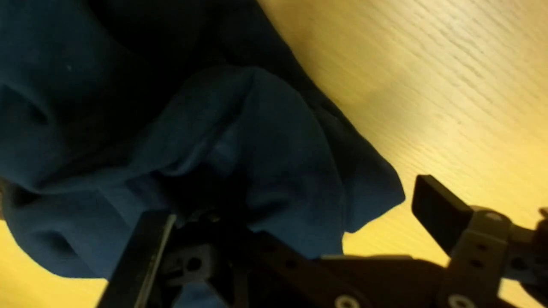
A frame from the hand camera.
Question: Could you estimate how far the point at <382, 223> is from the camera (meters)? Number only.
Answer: 0.269

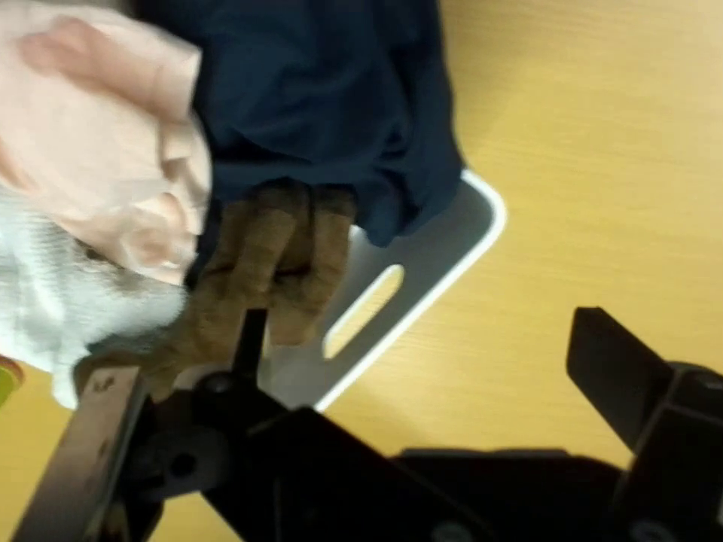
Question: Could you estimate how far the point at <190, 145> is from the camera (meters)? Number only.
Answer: 0.270

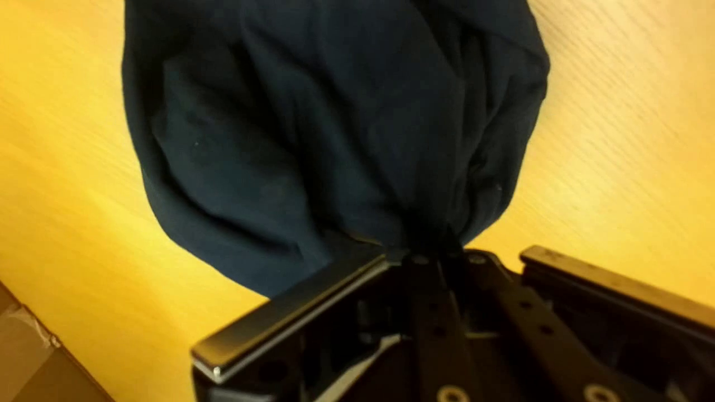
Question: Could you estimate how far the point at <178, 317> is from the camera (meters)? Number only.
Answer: 0.427

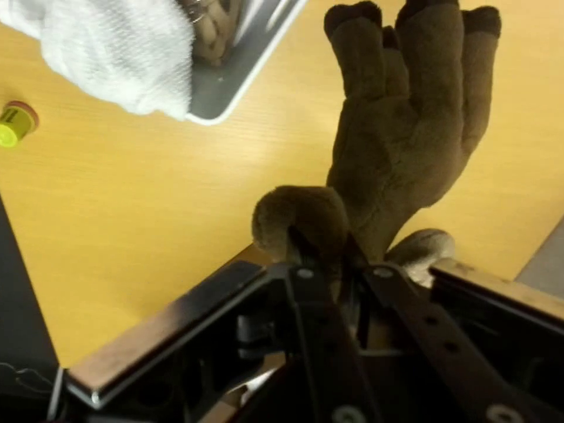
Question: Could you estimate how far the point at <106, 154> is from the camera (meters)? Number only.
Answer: 0.641

